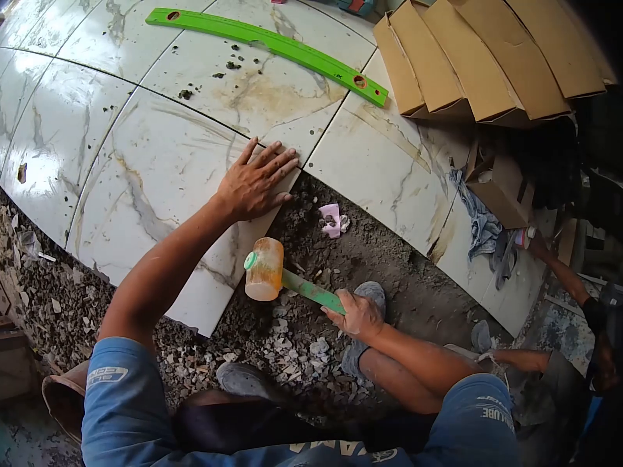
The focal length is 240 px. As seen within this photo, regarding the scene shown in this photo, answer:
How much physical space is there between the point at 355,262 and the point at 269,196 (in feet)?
0.88

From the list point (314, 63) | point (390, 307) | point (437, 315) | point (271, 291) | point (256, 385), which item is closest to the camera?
point (271, 291)

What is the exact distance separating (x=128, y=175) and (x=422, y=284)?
78.4 cm

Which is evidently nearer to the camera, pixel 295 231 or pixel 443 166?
pixel 295 231

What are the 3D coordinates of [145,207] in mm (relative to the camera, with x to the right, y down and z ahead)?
(-309, -51, 371)

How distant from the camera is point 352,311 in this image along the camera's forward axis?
0.41 m

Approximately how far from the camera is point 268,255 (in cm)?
35.1

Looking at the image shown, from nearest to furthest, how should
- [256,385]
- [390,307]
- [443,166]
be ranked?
[256,385], [443,166], [390,307]

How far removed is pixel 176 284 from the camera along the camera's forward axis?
303 millimetres

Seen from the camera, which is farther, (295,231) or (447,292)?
(447,292)

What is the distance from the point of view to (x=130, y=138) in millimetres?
340

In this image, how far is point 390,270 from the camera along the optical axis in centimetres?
59.0

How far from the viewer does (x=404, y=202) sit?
529mm

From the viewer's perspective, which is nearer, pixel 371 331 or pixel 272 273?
pixel 272 273

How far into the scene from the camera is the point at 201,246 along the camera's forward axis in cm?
32.9

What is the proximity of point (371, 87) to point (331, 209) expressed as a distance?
0.975ft

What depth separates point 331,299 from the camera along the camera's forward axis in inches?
16.37

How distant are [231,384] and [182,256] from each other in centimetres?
38.2

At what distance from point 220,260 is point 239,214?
0.362 ft

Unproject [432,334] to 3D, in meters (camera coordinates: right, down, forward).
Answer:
(0.430, 0.346, 0.707)

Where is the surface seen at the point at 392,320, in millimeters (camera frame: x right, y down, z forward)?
(238, 248, 635)

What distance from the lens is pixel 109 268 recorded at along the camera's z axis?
0.36 meters

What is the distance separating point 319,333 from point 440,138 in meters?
0.61
